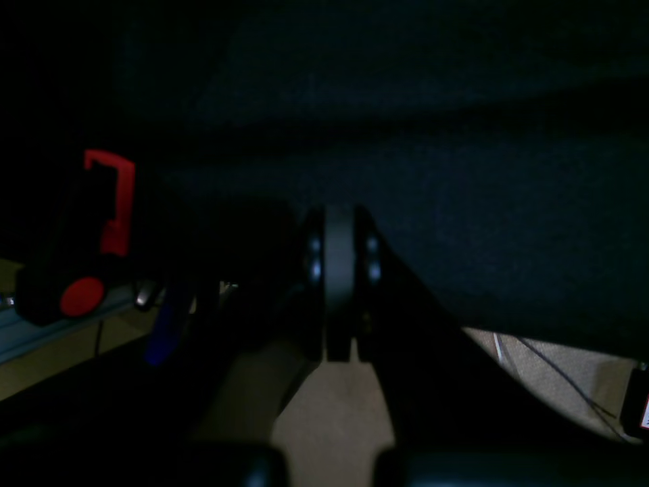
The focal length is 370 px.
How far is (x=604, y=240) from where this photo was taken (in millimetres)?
108

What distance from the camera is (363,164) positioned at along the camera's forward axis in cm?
14.0

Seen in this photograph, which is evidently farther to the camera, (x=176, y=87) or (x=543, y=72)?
(x=176, y=87)

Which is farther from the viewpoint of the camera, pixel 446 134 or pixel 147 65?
pixel 147 65

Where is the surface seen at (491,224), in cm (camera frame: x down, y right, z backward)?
(-0.6, 5.6, -12.2)

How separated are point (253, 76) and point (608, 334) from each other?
160mm

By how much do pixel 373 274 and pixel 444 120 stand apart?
6.5cm

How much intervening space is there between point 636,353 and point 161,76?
219 mm

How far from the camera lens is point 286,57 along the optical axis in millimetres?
146

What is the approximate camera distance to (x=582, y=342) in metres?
0.116

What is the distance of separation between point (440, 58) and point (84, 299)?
8.06 inches

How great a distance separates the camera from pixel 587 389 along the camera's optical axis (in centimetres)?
77.4

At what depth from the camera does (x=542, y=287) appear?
0.388 feet

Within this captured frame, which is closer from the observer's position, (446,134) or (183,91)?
(446,134)

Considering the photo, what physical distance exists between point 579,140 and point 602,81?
0.054 ft

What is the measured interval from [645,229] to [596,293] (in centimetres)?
2.3

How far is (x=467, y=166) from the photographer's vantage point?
0.122m

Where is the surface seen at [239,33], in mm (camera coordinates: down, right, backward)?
(-87, -35, -153)

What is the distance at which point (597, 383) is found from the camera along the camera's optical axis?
0.764 meters

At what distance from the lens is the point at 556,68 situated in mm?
105

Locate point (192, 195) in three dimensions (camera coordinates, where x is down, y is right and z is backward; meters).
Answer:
(-0.024, -0.066, -0.186)
